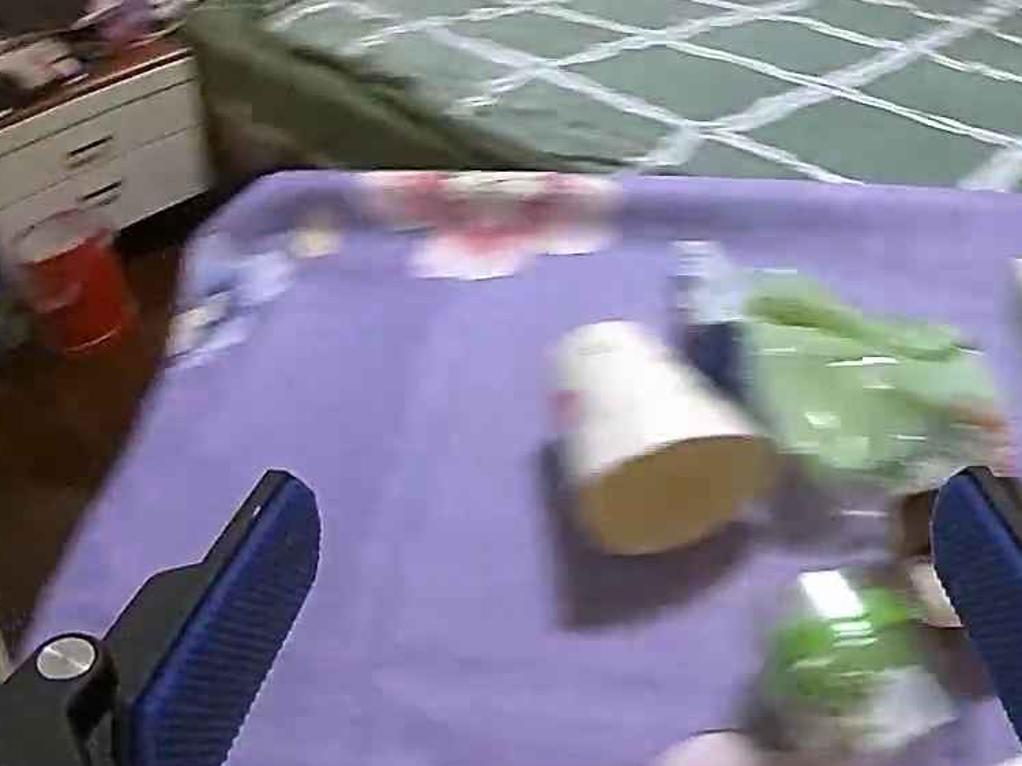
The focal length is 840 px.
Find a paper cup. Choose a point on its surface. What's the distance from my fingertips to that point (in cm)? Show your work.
Where the fingertips would meet: at (612, 481), depth: about 13.1 cm
Paper cup: at (652, 443), depth: about 29.5 cm
Forward = object depth - fingertip depth = 29.5 - 13.1 = 16.4 cm
Right of the fingertips: about 1.4 cm
Down from the fingertips: about 3.0 cm
Total distance = sqrt(forward^2 + right^2 + down^2) = sqrt(16.4^2 + 1.4^2 + 3.0^2) = 16.7 cm
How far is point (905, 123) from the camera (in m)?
1.106
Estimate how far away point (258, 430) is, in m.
0.378
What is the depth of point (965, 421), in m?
0.364
